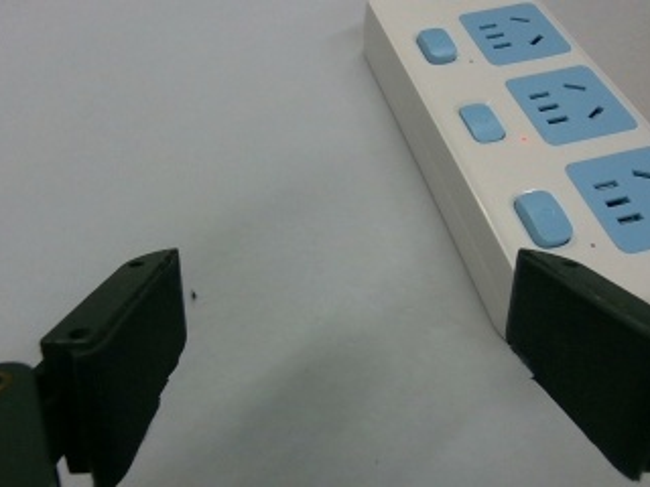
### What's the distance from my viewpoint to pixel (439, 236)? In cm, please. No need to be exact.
Approx. 17 cm

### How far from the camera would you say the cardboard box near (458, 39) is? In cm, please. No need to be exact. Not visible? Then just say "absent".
absent

